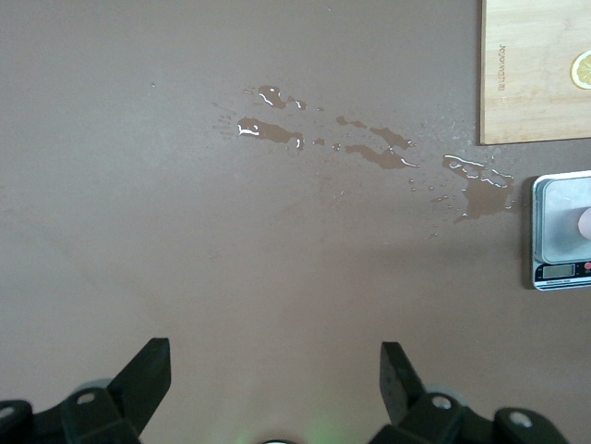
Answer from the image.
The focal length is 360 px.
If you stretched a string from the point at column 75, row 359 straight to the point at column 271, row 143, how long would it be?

554 mm

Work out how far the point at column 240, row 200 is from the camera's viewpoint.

626 mm

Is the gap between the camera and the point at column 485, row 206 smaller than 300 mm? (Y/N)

N

